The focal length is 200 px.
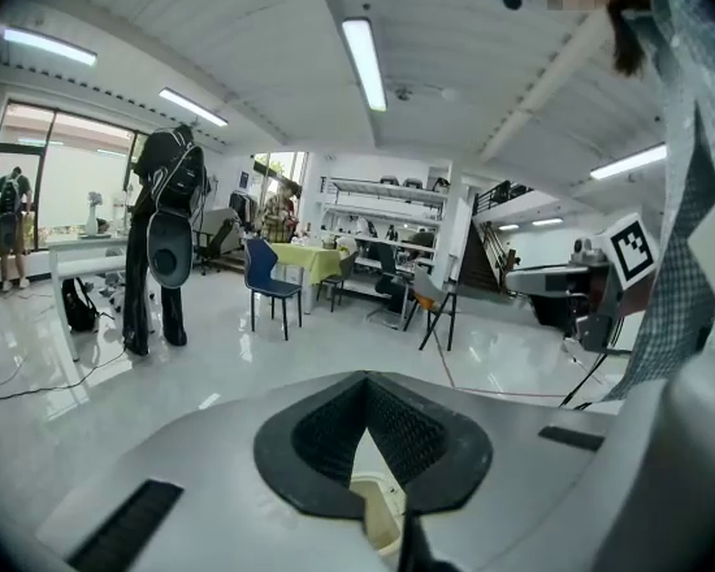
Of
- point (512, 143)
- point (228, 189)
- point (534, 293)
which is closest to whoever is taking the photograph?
point (534, 293)

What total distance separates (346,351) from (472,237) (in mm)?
6942

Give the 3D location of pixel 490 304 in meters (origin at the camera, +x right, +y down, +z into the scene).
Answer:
(2.473, 0.365, 3.241)

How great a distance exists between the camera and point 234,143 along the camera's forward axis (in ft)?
11.264

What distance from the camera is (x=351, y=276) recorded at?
3.778m

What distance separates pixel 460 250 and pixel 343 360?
4687mm

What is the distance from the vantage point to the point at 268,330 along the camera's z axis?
1747mm

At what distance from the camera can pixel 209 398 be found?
34.40 inches

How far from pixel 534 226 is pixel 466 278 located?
2.843 m

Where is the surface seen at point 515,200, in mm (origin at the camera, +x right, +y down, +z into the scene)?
(4567, -2443, 4483)

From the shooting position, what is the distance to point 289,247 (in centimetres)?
213.0

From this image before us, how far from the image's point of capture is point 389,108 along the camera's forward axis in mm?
2082

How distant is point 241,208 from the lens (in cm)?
440.4

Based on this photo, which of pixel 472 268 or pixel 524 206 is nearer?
pixel 524 206

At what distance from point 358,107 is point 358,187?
1249 mm

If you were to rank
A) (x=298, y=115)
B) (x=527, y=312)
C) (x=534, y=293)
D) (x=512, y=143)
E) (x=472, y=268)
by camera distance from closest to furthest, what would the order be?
1. (x=534, y=293)
2. (x=512, y=143)
3. (x=298, y=115)
4. (x=527, y=312)
5. (x=472, y=268)

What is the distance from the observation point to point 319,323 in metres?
2.113

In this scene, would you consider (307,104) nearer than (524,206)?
Yes

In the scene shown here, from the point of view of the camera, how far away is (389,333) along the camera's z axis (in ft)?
7.116

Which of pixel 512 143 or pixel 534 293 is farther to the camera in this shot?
pixel 512 143

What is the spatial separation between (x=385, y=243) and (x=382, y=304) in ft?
3.384

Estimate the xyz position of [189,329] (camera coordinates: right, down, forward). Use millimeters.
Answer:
(-1471, 391, 1407)

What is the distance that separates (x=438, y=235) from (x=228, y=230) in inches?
149.62
